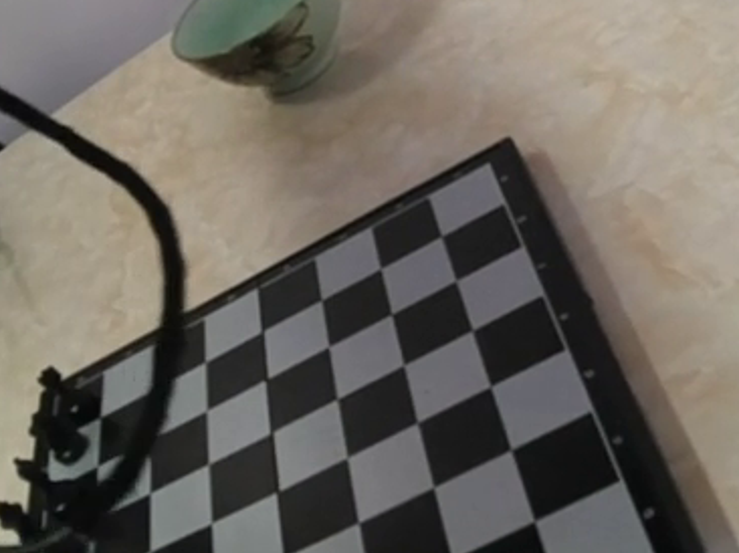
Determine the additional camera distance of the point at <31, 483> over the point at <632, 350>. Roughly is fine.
0.11 meters

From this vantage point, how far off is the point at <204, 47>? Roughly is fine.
0.65 meters

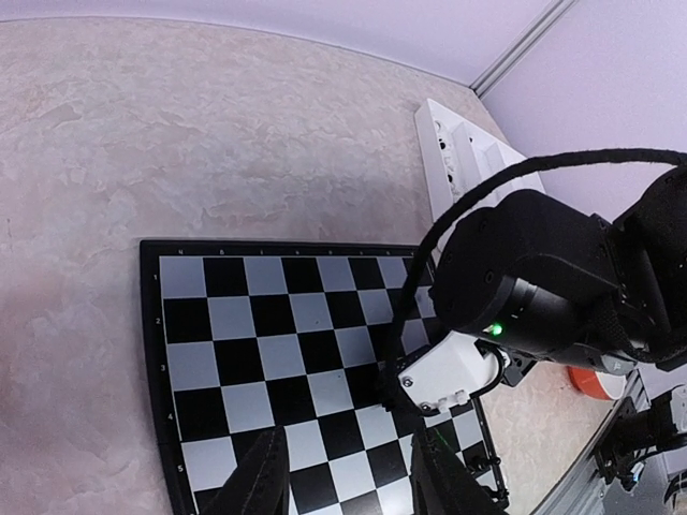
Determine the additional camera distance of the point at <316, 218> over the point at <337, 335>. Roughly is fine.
0.07 meters

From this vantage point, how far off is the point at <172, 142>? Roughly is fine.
0.32 meters

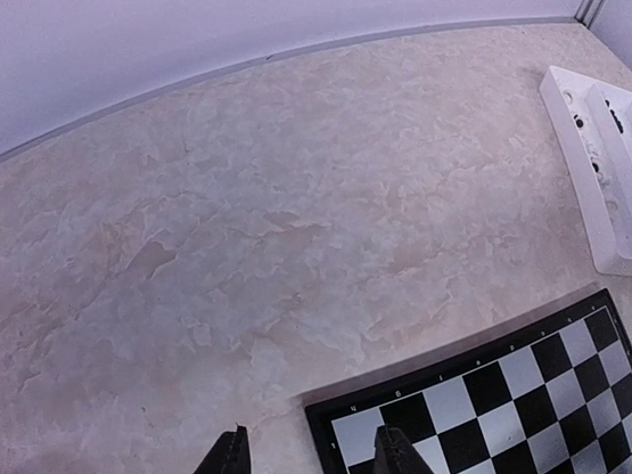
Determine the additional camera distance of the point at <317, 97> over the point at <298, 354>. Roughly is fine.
0.12 meters

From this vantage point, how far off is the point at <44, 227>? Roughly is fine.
0.32 meters

